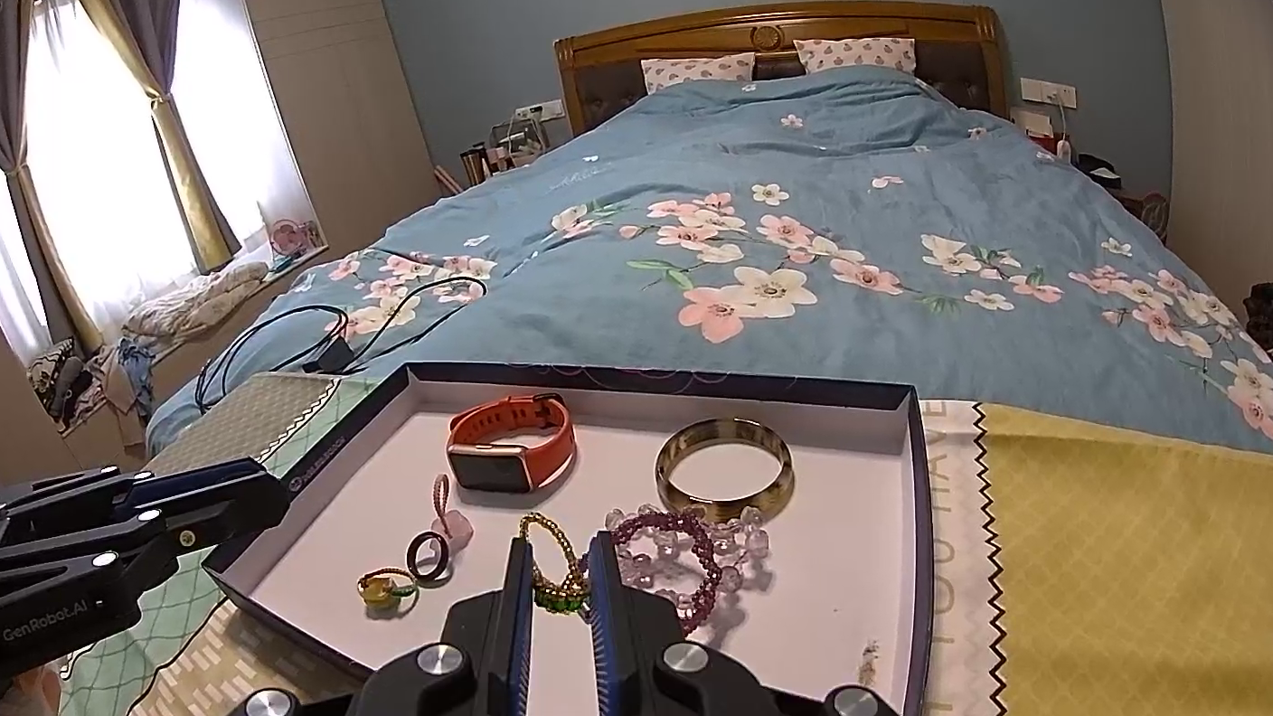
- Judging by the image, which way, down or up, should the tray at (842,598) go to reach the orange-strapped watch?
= up
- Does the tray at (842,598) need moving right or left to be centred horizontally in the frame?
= left
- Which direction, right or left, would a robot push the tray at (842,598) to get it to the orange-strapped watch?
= left
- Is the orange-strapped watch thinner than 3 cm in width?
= No
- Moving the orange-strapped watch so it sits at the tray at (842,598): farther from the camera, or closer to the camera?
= closer
